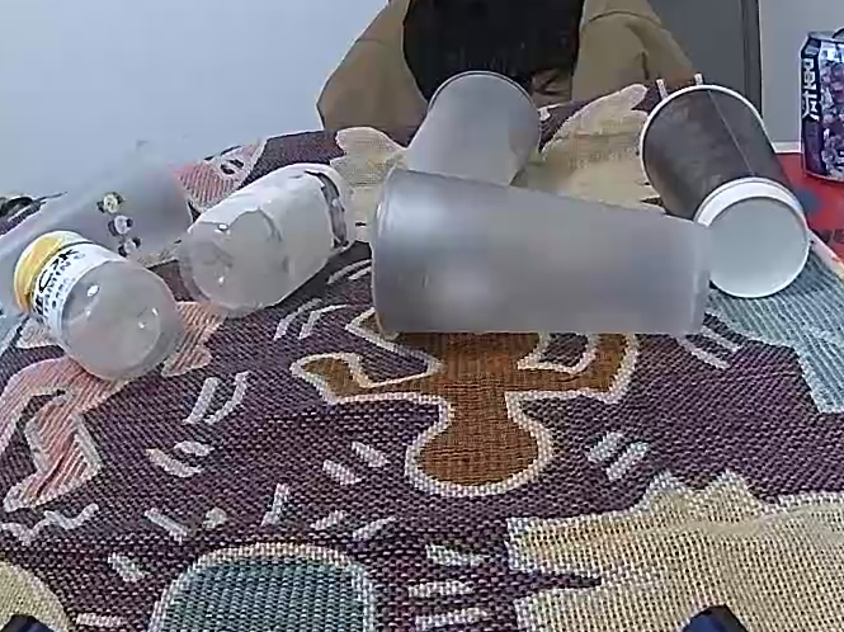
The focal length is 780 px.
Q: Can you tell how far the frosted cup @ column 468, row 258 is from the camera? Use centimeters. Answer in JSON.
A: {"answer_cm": 34.5}
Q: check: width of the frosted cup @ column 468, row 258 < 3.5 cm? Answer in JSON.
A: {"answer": false}
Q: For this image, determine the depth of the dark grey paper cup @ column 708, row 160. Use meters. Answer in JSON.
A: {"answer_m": 0.377}
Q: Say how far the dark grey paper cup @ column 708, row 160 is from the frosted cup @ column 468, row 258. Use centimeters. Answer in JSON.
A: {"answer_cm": 15.5}
